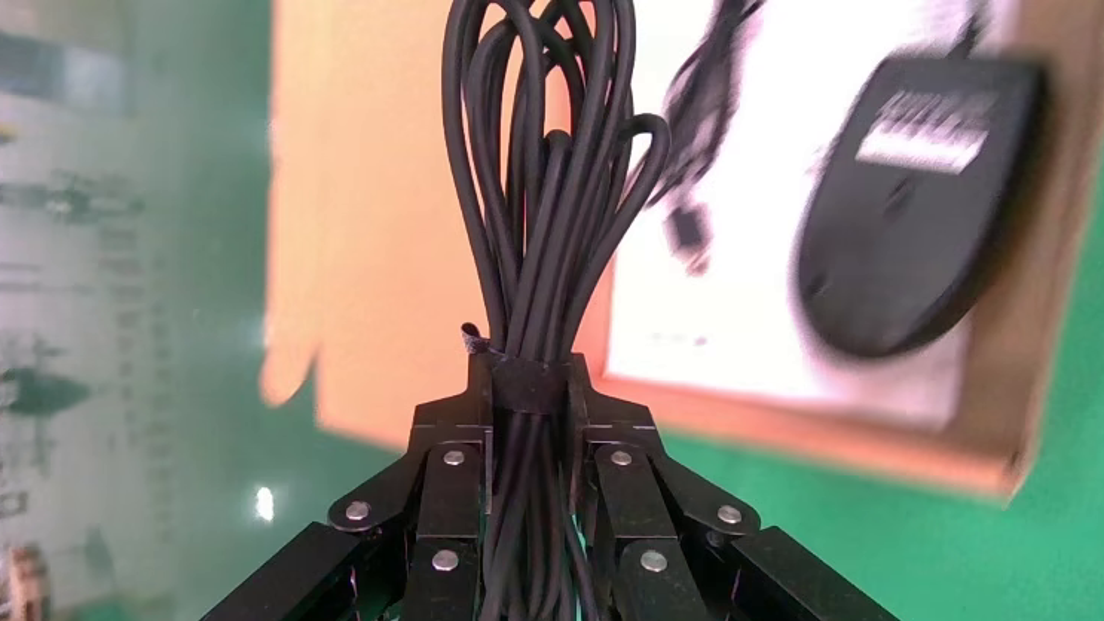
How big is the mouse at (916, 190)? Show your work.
Physical span ≈ 9.5 cm
Opposite edges: (873, 357), (952, 57)
Span in pixels = sqrt((952 - 873)^2 + (357 - 57)^2) = 310 px
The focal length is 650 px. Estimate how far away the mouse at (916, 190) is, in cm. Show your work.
Depth = focal length * physical span / span in pixels = 650 * 9.5 / 310 = 19.9 cm
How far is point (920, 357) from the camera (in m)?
0.223
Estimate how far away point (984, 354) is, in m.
0.211
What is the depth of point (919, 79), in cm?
20.3
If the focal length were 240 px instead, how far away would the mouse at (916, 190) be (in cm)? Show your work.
Depth = focal length * physical span / span in pixels = 240 * 9.5 / 310 = 7.4 cm
